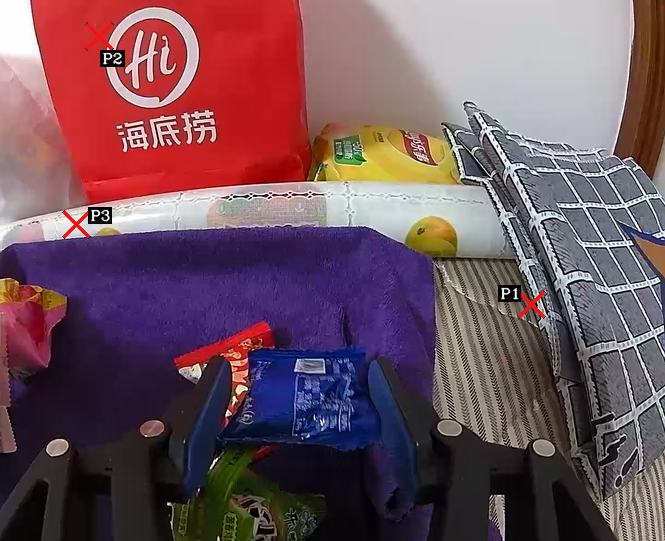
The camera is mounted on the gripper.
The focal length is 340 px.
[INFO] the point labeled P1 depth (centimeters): 22
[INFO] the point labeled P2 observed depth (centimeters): 16
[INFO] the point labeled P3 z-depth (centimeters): 21
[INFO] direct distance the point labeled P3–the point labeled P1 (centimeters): 37
